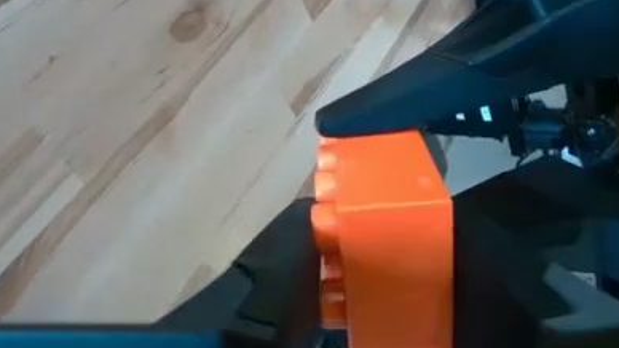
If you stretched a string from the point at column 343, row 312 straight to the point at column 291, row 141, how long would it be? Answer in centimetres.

I'd say 30.0 cm.

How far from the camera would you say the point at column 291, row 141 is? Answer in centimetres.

39.0 cm or so.

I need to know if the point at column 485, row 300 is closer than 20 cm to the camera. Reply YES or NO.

YES

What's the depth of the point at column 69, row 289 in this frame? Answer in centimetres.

I'd say 26.8 cm.

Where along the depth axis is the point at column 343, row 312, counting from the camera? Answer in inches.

3.7 in.

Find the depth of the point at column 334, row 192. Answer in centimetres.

Approximately 9.4 cm.

